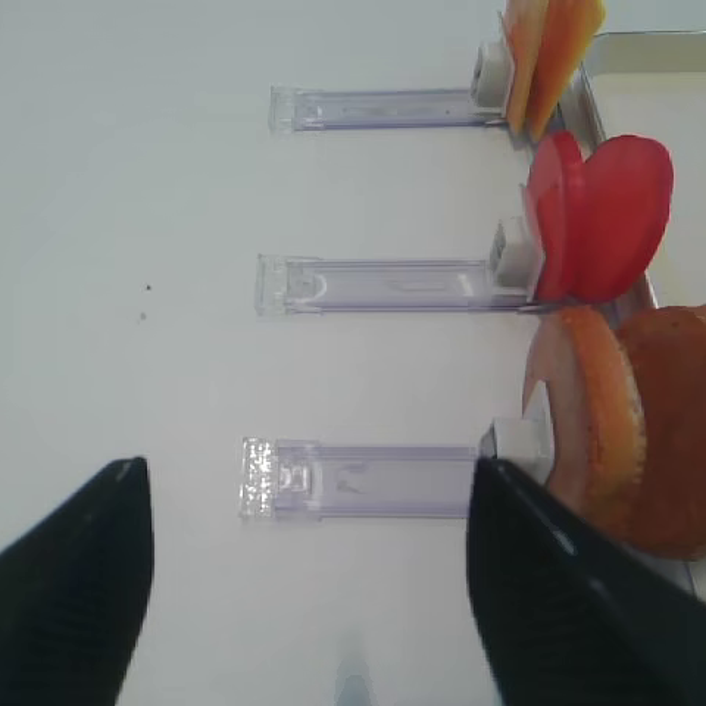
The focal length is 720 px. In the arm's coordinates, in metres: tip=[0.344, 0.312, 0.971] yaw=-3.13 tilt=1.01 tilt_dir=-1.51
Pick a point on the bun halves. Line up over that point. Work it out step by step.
Bun halves: pixel (656, 427)
Going straight down, the gripper lands at: (347, 695)
Gap right in the image ≈ 0.124 m
Gap up in the image ≈ 0.081 m
Image right, in the arm's axes = (cos(yaw), sin(yaw)) = (cos(-3.13), sin(-3.13)) = (-1.000, -0.012)
Image up, in the arm's axes = (-sin(yaw), cos(yaw)) = (0.012, -1.000)
Move = gap right × image right + gap up × image up = 0.124 × (-1.000, -0.012) + 0.081 × (0.012, -1.000) = (-0.123, -0.082) m
Target = tip + move = (0.344, 0.312) + (-0.123, -0.082) = (0.221, 0.230) m
Distance to move = √((-0.123)² + (-0.082)²) = 0.148 m
Lined up before moving (within 0.02 m)? 0.148 ≥ 0.02, so no
